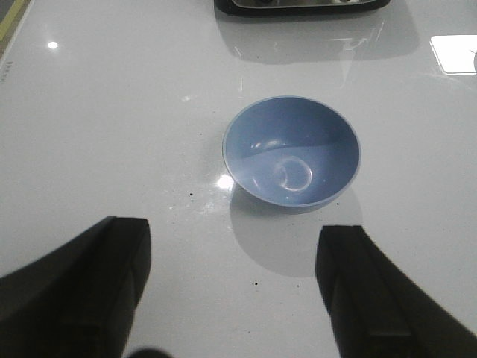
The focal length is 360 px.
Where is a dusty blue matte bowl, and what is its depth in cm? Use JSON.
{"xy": [291, 149], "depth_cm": 41.8}
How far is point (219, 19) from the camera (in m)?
0.565
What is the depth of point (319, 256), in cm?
11.0
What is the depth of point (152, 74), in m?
0.503
